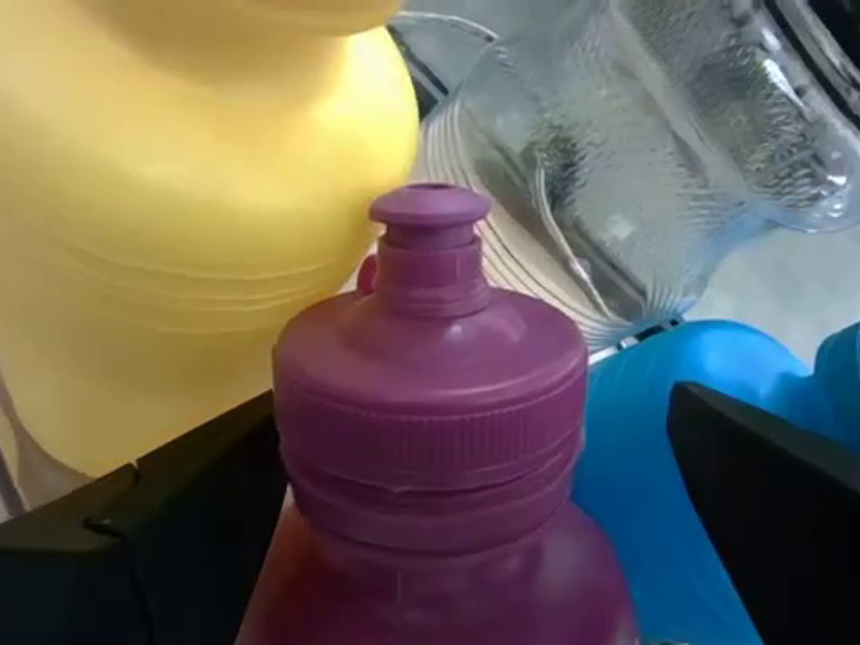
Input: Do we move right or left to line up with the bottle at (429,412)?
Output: Relative to the gripper, the bottle at (429,412) is on the left.
